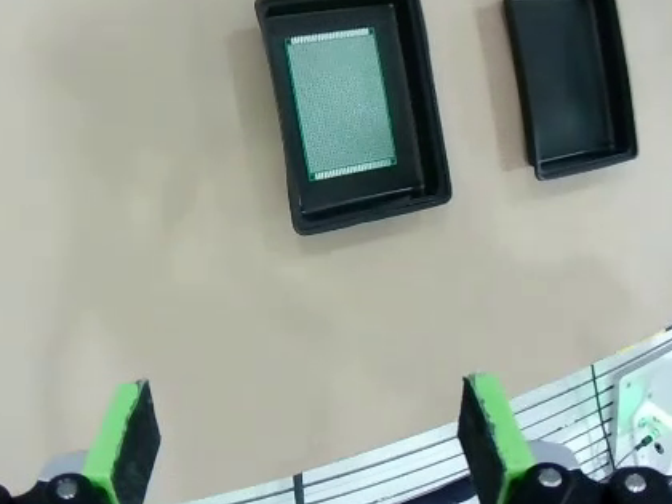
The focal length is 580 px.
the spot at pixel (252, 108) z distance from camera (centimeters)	44.9
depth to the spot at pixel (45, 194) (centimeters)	41.1
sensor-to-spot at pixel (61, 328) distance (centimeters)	43.2
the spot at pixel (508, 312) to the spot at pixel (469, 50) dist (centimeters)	25.6
